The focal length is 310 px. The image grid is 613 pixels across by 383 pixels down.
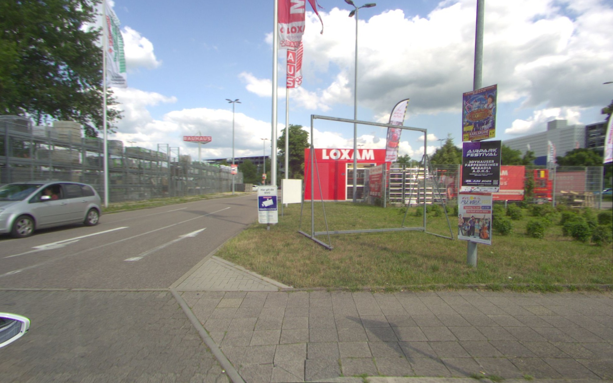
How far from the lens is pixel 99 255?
6.38m

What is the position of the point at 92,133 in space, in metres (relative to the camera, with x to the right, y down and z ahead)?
(-18.37, -5.23, 26.79)

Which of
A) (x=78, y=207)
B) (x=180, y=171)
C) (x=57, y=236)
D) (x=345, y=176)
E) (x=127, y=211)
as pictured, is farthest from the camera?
(x=180, y=171)

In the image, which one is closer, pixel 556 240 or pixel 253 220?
pixel 556 240

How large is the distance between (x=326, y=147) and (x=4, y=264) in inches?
703

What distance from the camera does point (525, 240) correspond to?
7940mm

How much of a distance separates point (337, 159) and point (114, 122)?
21467 millimetres

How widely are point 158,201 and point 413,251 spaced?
74.6 feet

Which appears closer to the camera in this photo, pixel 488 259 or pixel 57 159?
pixel 488 259

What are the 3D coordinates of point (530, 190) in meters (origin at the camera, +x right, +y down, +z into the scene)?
(11.64, -0.34, 16.30)

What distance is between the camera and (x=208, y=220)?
41.8 feet

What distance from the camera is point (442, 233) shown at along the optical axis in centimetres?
920

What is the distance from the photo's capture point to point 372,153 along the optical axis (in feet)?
71.4

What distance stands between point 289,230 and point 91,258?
16.3 ft

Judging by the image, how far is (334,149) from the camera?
2174cm

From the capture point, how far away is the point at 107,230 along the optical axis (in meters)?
9.76

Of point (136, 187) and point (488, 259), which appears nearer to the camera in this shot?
point (488, 259)

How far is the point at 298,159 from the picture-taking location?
95.3ft

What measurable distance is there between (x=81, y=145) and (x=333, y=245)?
66.5ft

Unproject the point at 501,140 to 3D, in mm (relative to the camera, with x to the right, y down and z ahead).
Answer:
(3215, -897, 5174)

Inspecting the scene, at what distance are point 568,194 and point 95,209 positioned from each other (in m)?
22.8

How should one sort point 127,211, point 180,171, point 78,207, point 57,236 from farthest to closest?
1. point 180,171
2. point 127,211
3. point 78,207
4. point 57,236

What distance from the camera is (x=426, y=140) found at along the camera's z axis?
30.6ft
